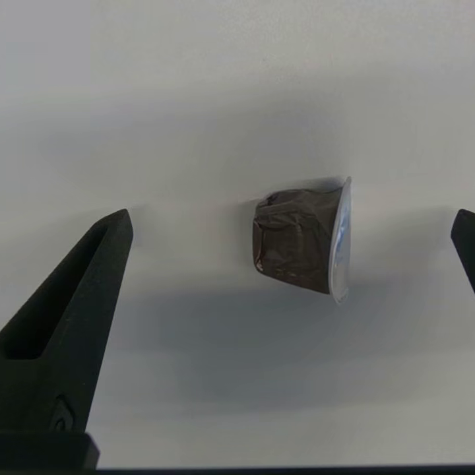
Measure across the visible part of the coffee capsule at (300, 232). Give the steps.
Real span ≈ 2.9 cm
Endpoints: (300, 287), (301, 187)
Span in pixels = sqrt((301 - 300)^2 + (287 - 187)^2) = 100 px
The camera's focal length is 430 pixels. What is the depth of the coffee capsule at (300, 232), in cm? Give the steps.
Depth = focal length * real span / span in pixels = 430 * 2.9 / 100 = 12.5 cm
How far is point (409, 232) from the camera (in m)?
0.137
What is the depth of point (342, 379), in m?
0.155
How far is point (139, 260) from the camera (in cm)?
13.9
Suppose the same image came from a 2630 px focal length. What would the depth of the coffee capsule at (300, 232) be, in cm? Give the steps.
Depth = focal length * real span / span in pixels = 2630 * 2.9 / 100 = 76.3 cm
